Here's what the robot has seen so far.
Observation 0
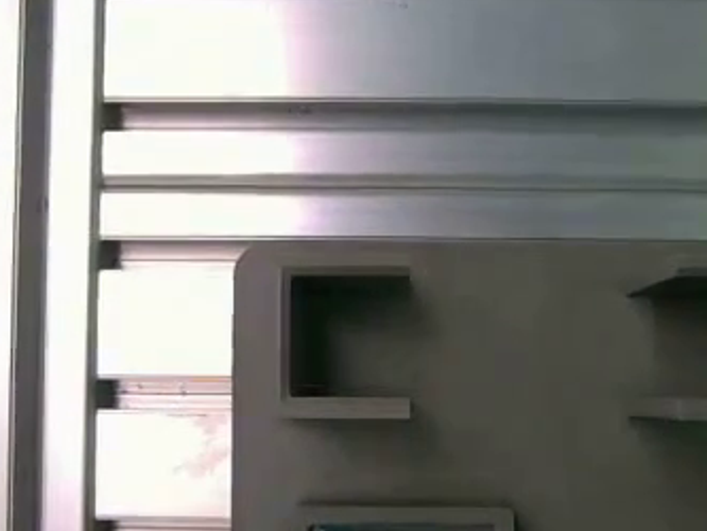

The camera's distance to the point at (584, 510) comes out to 22.3 cm.
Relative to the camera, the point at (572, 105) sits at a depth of 24.5 cm.
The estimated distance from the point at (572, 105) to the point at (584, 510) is 11.4 cm.
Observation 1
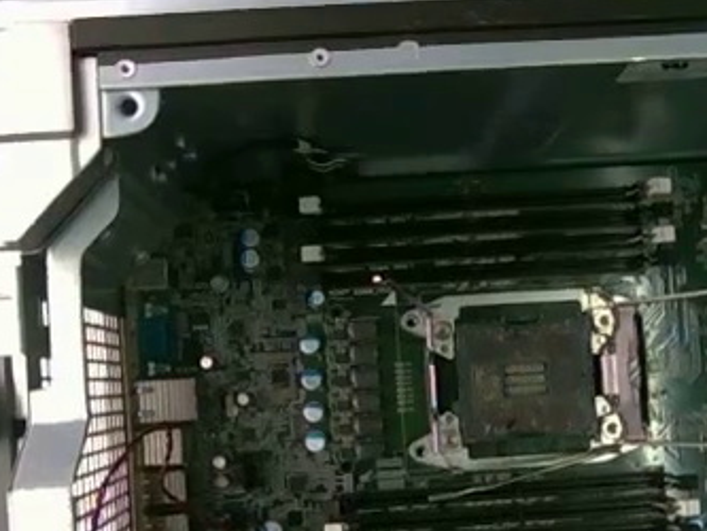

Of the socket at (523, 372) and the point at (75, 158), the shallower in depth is the point at (75, 158).
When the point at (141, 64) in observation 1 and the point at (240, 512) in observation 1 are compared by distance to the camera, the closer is the point at (141, 64) in observation 1.
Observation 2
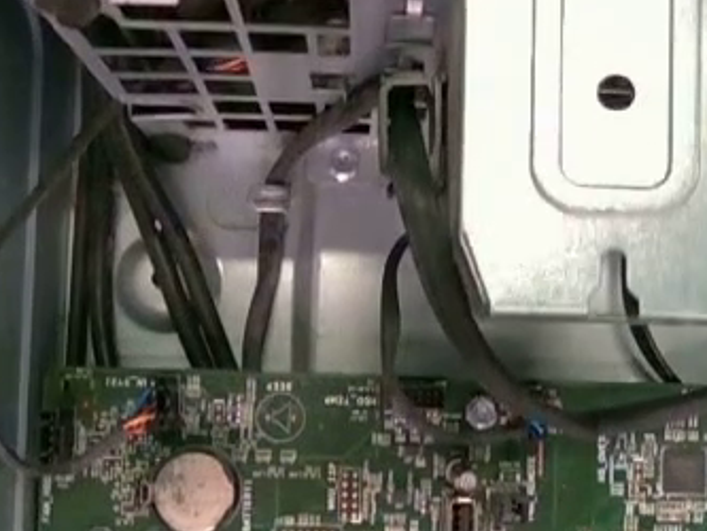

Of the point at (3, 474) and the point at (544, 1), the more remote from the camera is the point at (3, 474).
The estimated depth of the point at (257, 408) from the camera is 21.1 cm.
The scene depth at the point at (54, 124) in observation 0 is 24.8 cm.
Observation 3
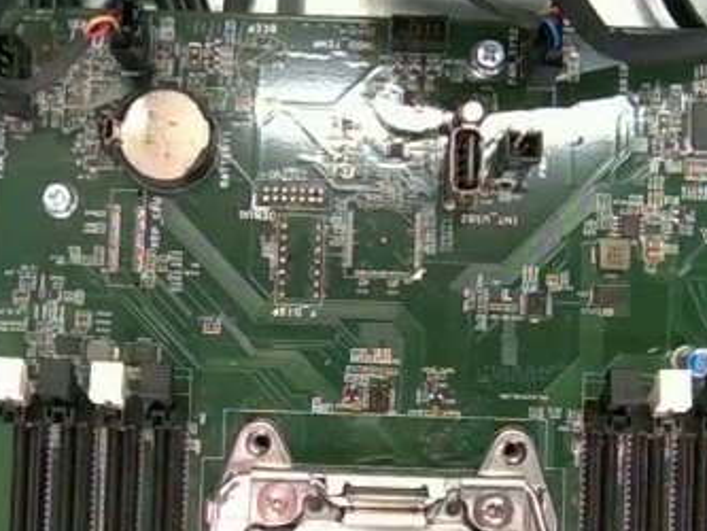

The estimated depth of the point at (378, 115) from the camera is 19.4 cm.
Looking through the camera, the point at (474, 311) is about 18.8 cm away.
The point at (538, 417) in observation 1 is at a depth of 35.7 cm.
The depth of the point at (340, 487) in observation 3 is 17.7 cm.
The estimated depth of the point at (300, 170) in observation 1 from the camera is 35.7 cm.
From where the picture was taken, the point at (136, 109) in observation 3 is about 18.8 cm away.
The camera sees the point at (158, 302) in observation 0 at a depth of 24.0 cm.
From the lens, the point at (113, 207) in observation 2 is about 23.4 cm away.
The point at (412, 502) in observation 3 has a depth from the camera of 17.7 cm.
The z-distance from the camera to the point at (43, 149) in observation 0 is 24.9 cm.
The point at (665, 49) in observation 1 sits 22.5 cm from the camera.
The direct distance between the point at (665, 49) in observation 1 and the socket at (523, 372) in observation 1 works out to 17.0 cm.
